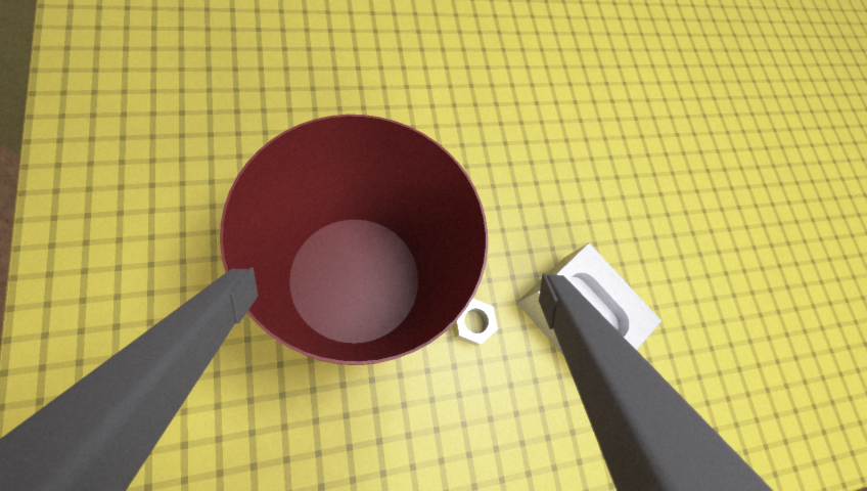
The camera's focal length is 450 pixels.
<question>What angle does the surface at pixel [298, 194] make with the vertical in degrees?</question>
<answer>11</answer>
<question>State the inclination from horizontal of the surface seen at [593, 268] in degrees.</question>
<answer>1</answer>
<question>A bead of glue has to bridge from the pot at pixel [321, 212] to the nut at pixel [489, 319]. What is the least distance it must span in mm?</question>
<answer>21</answer>
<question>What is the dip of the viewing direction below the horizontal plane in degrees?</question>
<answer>69</answer>
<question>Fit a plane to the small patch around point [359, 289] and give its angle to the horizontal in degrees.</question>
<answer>0</answer>
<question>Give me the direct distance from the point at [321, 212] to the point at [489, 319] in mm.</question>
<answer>129</answer>
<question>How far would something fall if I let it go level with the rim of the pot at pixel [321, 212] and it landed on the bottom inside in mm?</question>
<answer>98</answer>
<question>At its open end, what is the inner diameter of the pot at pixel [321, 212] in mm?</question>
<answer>117</answer>
